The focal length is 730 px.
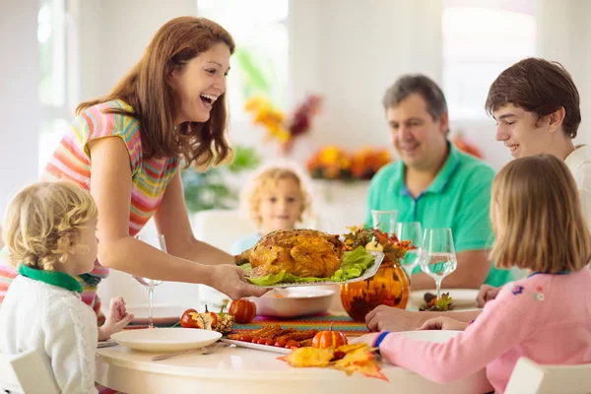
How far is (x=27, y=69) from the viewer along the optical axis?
3615mm

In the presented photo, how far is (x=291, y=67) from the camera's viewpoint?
5715 millimetres

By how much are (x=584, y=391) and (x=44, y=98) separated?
3519mm

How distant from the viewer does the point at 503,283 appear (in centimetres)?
343

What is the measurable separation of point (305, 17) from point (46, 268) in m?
4.44

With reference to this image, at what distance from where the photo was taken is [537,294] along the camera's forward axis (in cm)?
146

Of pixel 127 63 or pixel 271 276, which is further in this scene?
pixel 127 63

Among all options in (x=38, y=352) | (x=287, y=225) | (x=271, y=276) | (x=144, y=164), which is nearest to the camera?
(x=38, y=352)

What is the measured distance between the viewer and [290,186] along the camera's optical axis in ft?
12.4

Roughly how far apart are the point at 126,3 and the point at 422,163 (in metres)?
2.66

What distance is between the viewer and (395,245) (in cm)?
217

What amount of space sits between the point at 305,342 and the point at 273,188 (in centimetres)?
211

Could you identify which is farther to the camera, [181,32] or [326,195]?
[326,195]

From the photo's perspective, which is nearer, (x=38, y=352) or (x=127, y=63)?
(x=38, y=352)

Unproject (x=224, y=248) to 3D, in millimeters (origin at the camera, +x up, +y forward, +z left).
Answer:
(-271, 3812, 374)

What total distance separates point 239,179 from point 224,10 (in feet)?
4.31

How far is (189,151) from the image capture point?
7.94 ft

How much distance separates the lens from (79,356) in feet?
5.10

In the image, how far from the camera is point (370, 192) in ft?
12.6

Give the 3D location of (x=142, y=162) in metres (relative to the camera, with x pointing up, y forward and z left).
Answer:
(0.10, 2.18, 0.46)

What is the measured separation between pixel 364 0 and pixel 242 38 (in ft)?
3.30

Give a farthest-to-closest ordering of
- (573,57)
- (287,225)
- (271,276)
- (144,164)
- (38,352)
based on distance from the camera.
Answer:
(573,57)
(287,225)
(144,164)
(271,276)
(38,352)

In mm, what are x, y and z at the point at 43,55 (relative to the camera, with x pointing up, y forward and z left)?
(809, 4164, 1441)
